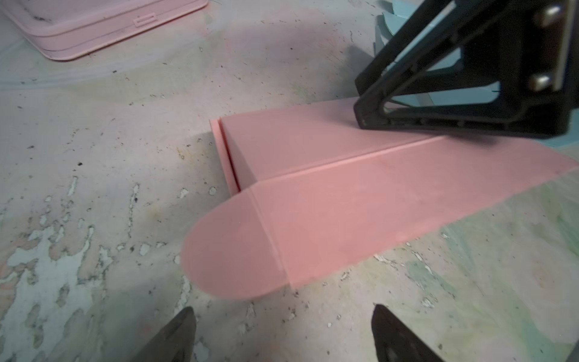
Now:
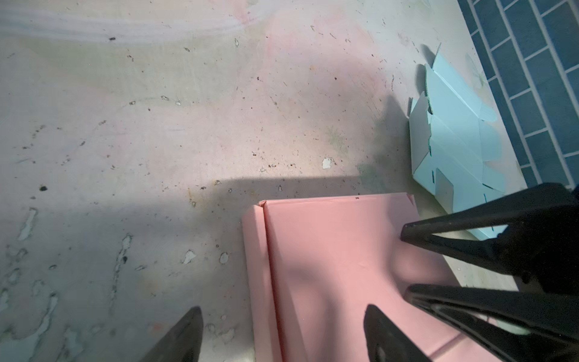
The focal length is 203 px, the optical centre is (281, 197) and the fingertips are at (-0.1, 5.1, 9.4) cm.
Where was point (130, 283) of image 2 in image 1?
[141, 215]
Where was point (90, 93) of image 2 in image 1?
[103, 104]
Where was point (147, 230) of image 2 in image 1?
[149, 179]
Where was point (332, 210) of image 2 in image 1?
[283, 112]
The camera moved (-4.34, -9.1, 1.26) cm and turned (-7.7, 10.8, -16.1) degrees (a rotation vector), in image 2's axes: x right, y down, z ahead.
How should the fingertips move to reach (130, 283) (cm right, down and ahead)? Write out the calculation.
In image 1: (141, 215)
Lens distortion: small
Without the rotation = (141, 215) rotated by (7.7, -10.8, 16.1) degrees = (78, 136)
Shift in y = 136 - 283 = -147 px
Pixels from centre = 136 - 197 = -61 px
Depth = (focal length × move down - pixels from centre × move ahead) / shift = (203 × (-9.1) - (-61) × 1.26) / (-147) = (-1847.3 - (-76.86)) / (-147) = -1770.44 / (-147) = 12.0 cm
Right of the camera ≈ -9.0 cm
Down from the camera ≈ 4.7 cm
Offset = (right, down, depth) - fingertips = (-9.0, 4.7, 12.0) - (-0.1, 5.1, 9.4) = (-8.9, -0.4, 2.6) cm
If I closed now, would that point be between the fingertips? no
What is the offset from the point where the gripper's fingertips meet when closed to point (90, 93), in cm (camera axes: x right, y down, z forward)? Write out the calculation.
In image 1: (103, 104)
Lens distortion: small
Without the rotation = (103, 104) rotated by (7.7, -10.8, 16.1) degrees = (47, -27)
Shift in y = -27 - 93 = -120 px
Pixels from centre = -27 - 197 = -224 px
Depth = (focal length × move down - pixels from centre × move ahead) / shift = (203 × (-9.1) - (-224) × 1.26) / (-120) = (-1847.3 - (-282.24)) / (-120) = -1565.06 / (-120) = 13.0 cm
Right of the camera ≈ -12.2 cm
Down from the camera ≈ -6.4 cm
Offset = (right, down, depth) - fingertips = (-12.2, -6.4, 13.0) - (-0.1, 5.1, 9.4) = (-12.1, -11.5, 3.6) cm
If I closed now, would that point be between the fingertips? no
